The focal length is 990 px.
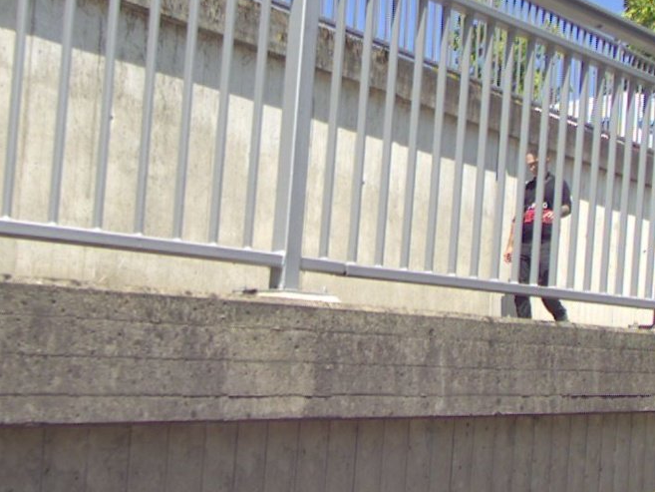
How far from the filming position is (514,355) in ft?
11.9

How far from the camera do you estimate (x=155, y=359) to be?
253cm

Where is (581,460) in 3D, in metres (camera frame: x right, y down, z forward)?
(1.04, 0.85, 4.08)

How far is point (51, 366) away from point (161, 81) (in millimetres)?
862

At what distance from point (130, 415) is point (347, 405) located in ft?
2.63

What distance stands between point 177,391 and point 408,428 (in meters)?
1.05

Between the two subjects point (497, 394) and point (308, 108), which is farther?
point (497, 394)

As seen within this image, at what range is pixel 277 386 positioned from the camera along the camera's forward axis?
2.81 metres

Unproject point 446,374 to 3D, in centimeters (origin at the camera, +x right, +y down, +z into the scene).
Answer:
(39, 42, 334)

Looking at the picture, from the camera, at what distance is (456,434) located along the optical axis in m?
3.52

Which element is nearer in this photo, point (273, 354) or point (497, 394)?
point (273, 354)

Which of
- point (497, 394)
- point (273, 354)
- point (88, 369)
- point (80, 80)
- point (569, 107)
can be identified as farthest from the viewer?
point (569, 107)

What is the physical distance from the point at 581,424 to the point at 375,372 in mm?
1365

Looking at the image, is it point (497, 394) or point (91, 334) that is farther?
point (497, 394)

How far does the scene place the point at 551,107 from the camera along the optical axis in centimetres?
412

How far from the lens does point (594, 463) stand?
4156 millimetres

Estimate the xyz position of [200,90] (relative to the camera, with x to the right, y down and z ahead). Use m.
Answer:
(-0.37, -0.42, 2.86)

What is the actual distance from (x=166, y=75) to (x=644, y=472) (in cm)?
287

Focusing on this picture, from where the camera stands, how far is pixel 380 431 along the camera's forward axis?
128 inches

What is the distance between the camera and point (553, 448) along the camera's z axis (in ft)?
13.0

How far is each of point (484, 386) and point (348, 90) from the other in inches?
42.7

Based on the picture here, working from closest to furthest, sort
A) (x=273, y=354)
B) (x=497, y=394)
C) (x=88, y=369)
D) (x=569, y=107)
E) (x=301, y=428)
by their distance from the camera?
(x=88, y=369) < (x=273, y=354) < (x=301, y=428) < (x=497, y=394) < (x=569, y=107)

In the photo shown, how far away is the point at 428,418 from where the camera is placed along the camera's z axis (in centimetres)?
343
